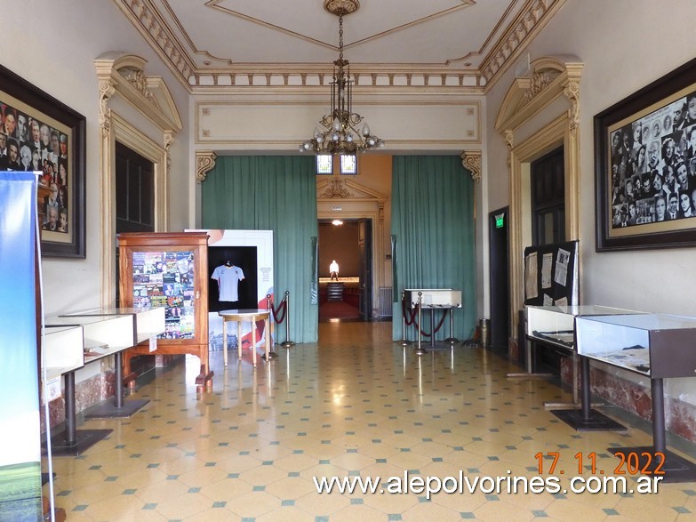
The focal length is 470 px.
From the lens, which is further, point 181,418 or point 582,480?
point 181,418

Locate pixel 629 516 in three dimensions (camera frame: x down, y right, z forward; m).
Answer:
(1.52, 1.68, 2.82)

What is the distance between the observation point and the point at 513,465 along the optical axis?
3.55m

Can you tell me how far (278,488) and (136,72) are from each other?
5588 millimetres

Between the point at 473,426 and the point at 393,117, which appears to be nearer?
the point at 473,426

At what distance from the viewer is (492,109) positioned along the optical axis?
870 cm

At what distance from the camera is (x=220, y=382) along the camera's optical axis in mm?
6273

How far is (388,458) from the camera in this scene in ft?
12.3

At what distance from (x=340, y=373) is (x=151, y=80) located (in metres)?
5.00

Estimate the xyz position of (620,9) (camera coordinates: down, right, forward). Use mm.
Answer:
(-2498, 2710, 4703)

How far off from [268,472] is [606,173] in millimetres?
4397

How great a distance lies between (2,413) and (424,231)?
817 cm

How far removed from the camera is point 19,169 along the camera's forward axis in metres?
3.99

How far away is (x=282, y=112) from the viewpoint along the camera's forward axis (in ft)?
29.6

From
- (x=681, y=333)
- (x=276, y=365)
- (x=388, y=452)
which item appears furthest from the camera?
(x=276, y=365)

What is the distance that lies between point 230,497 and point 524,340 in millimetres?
5191

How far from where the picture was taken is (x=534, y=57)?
6.78 meters

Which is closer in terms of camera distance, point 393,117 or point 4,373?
point 4,373

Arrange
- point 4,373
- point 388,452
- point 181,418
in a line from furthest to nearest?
point 181,418 > point 388,452 > point 4,373

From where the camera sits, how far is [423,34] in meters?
7.64

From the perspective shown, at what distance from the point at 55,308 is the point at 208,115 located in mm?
5557

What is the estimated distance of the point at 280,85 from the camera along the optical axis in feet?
29.4

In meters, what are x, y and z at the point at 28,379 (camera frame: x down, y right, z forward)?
(0.59, -1.60, 2.37)
